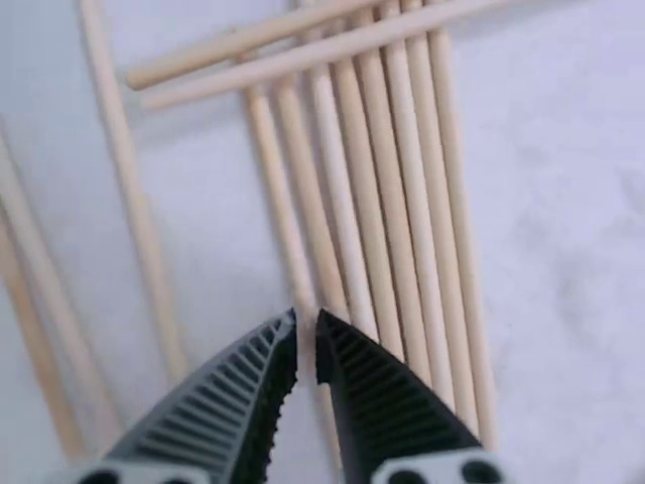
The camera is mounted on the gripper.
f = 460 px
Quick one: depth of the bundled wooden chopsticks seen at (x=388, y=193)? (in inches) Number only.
5.3
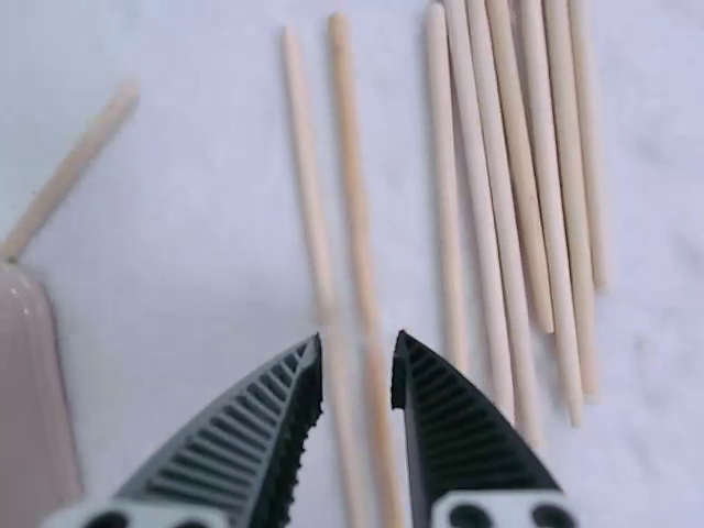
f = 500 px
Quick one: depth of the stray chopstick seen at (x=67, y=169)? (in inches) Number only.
6.2
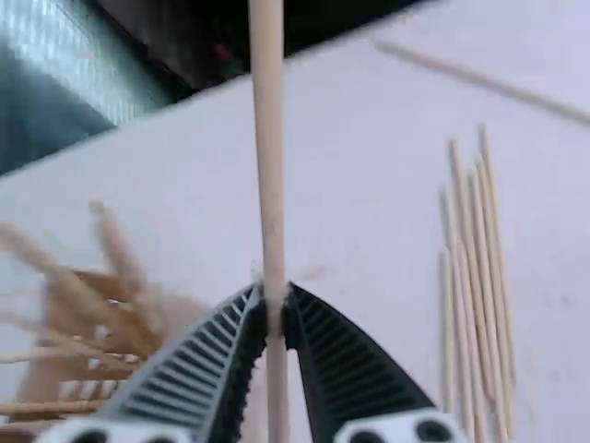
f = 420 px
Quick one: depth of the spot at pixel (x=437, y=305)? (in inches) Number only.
12.2
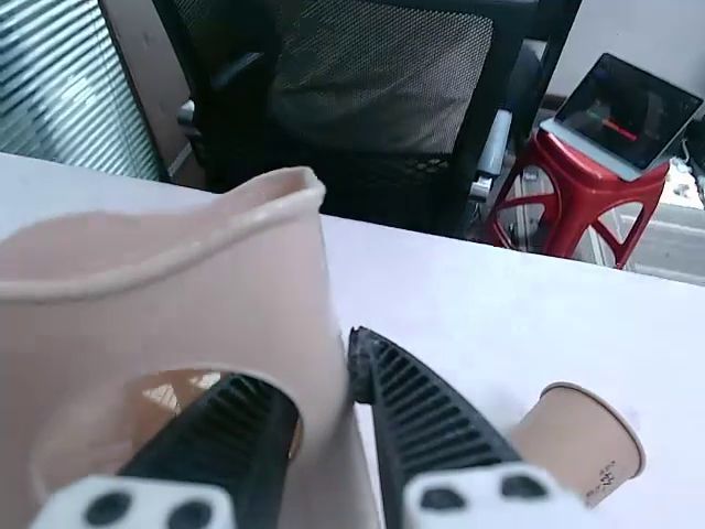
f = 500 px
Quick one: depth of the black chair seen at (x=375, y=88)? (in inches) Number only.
25.6
